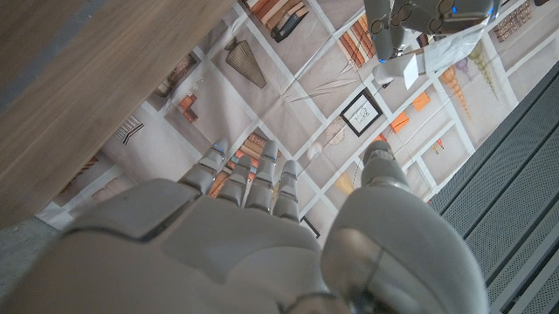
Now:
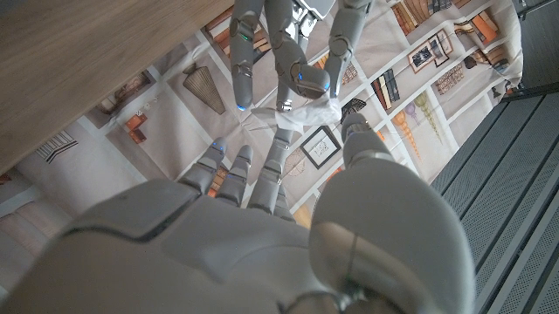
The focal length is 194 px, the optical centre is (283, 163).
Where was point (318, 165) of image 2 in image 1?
[359, 132]
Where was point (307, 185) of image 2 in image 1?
[347, 153]
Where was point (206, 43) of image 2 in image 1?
[244, 15]
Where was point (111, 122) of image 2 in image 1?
[167, 104]
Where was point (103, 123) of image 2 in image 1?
[161, 106]
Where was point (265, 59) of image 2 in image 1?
[302, 25]
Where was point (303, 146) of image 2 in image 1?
[343, 114]
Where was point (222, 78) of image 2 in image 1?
[261, 50]
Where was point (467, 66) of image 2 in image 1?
[537, 3]
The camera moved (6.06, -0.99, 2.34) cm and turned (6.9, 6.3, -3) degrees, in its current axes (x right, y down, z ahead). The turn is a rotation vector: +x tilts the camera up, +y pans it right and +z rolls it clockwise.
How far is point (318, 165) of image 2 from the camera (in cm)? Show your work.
Match in image 1: (359, 132)
Lens distortion: small
Corrected for the turn = (359, 132) rotated by (-6.9, -6.3, 3) degrees = (335, 160)
Shift in x = 335 - 318 = 17 px
Pixels from centre = 335 - 283 = 52 px
Depth = (focal length * move right - pixels from centre * move ahead) / shift = (194 * 6.06 - 52 * 2.34) / 17 = (1175.64 - 121.68) / 17 = 1053.96 / 17 = 62.0 cm
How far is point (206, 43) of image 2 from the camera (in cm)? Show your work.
Match in image 1: (244, 15)
Lens distortion: small, but non-square pixels can throw off triangulation
Depth by eye: about 51.6 cm
